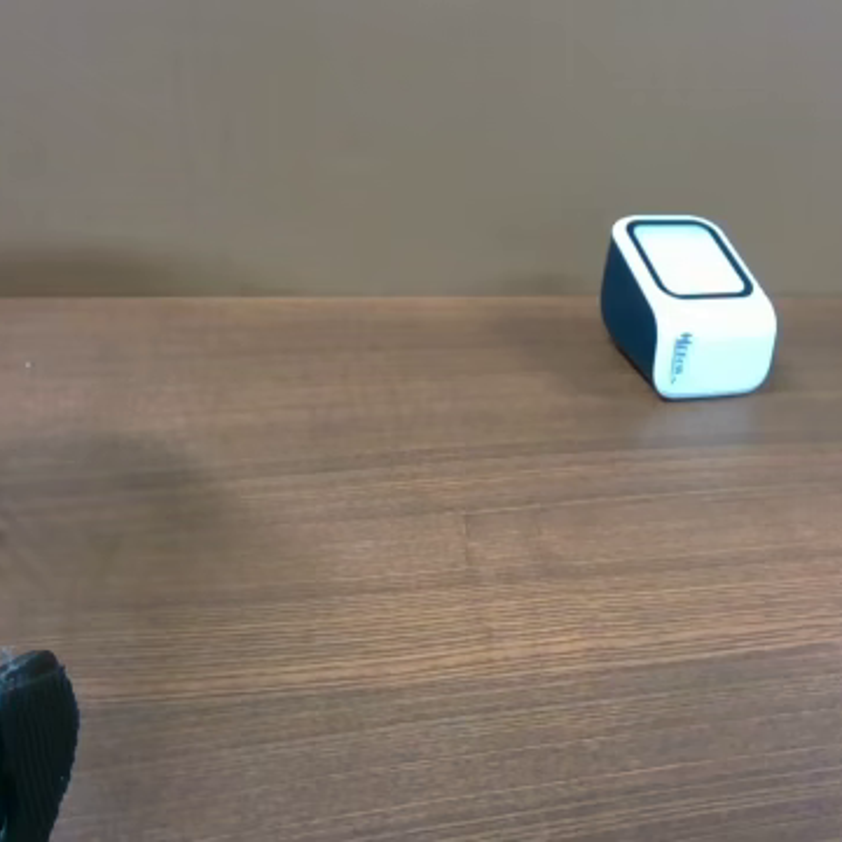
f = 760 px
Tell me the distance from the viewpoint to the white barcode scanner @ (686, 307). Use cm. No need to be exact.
roughly 48 centimetres
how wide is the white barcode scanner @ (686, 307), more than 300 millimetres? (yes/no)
no
